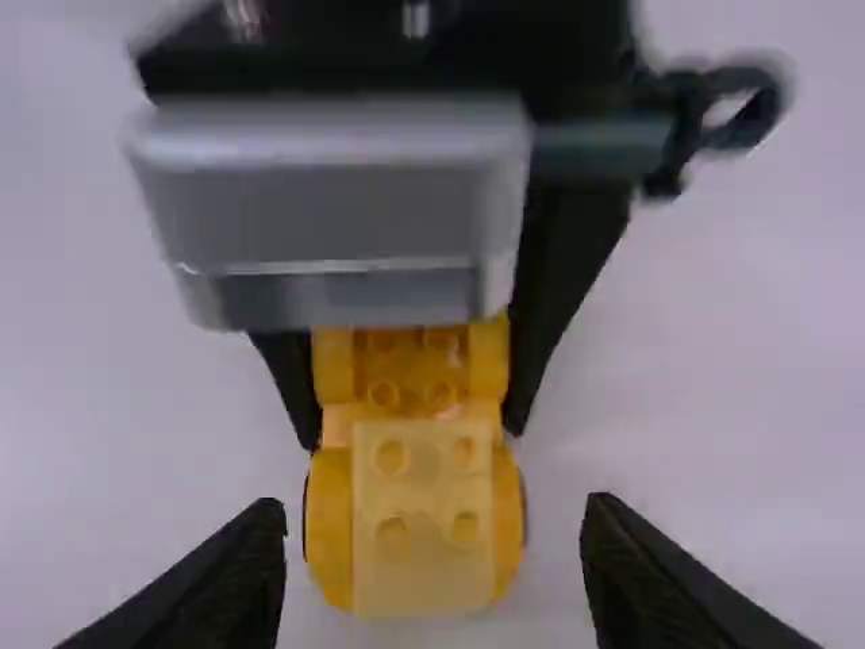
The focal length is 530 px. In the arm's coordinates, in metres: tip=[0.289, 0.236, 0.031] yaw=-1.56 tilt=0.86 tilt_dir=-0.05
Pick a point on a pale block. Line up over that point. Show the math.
Pale block: pixel (422, 519)
Where the gripper would land: (430, 533)
Offset right in the picture ~ -0.002 m
Offset up in the picture ~ 0.003 m
Picture right, in the arm's axes = (cos(yaw), sin(yaw)) = (cos(-1.56), sin(-1.56)) = (0.011, -1.000)
Picture up, in the arm's axes = (-sin(yaw), cos(yaw)) = (1.000, 0.011)
Move = offset right * picture right + offset up * picture up = -0.002 * (0.011, -1.000) + 0.003 * (1.000, 0.011) = (0.003, 0.002) m
Goal = tip + move = (0.289, 0.236) + (0.003, 0.002) = (0.292, 0.238) m
Distance to move = sqrt(0.003**2 + 0.002**2) = 0.004 m
Already lined up (within 0.02 m)? 0.004 < 0.02, so yes
